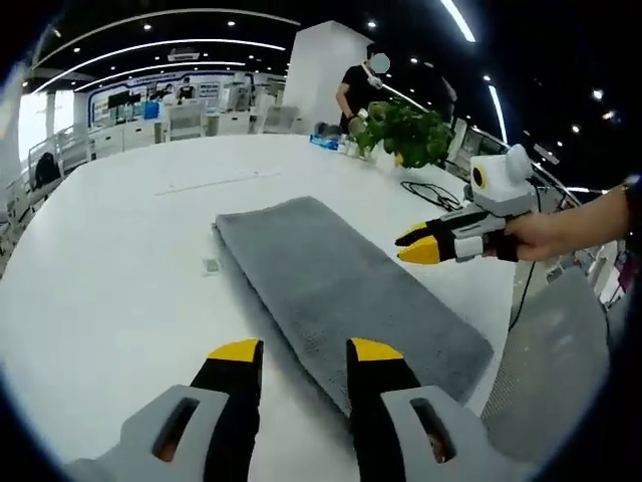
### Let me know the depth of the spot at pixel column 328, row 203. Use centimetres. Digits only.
41.7

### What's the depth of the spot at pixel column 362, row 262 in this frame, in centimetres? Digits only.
26.8

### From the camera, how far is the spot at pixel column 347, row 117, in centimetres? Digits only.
151.4

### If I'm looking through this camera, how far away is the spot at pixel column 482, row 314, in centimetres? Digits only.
23.8

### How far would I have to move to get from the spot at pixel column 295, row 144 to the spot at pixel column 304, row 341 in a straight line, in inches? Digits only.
34.2

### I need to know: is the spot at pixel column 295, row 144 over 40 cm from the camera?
Yes

